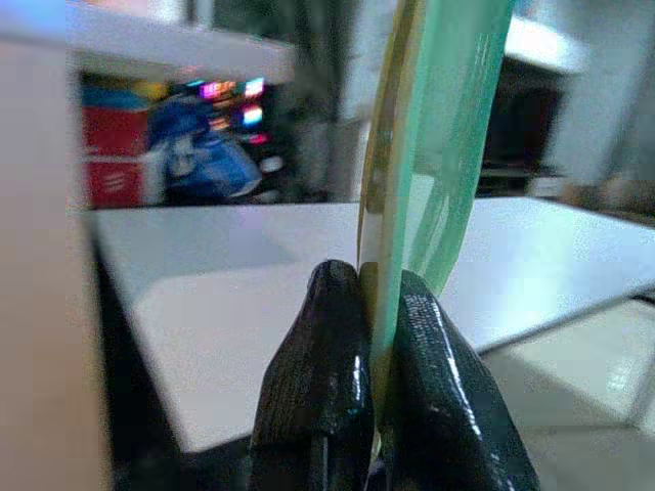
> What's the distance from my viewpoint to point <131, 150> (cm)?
About 89.9 centimetres.
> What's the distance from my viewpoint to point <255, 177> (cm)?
About 114.8 centimetres.
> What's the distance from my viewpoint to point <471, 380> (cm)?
About 6.1 centimetres.
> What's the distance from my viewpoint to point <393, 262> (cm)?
About 6.8 centimetres.
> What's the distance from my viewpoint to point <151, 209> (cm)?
About 92.2 centimetres.
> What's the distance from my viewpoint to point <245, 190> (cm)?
About 111.8 centimetres.
